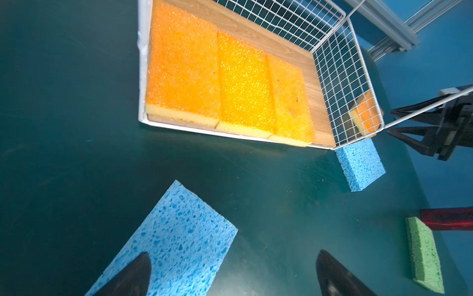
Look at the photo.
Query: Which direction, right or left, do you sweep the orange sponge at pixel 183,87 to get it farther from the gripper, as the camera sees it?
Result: left
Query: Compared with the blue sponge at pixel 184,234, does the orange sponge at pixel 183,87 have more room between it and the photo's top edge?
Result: no
